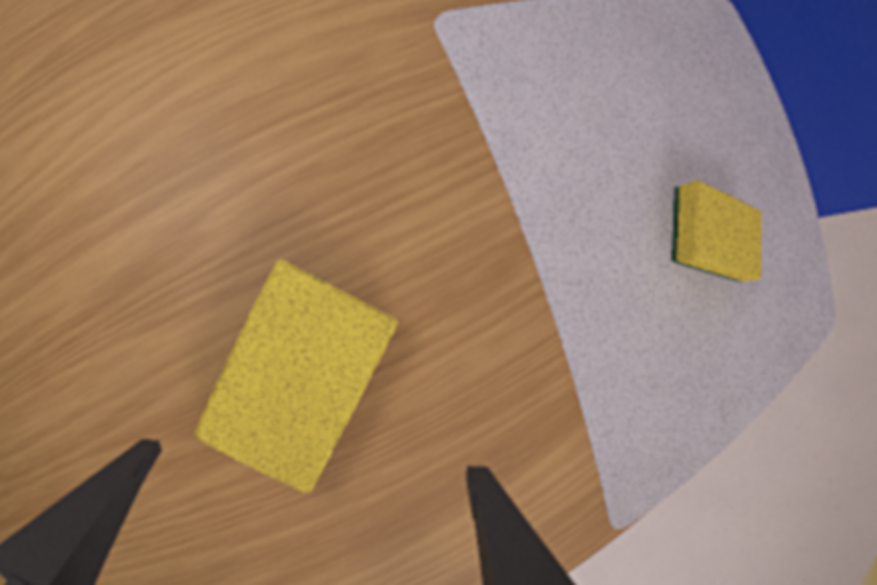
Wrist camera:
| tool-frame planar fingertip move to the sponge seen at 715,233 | 25 cm right, then 2 cm up |
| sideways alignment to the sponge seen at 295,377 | 3 cm left |
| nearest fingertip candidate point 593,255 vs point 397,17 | Point 593,255 |
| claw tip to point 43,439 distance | 24 cm |
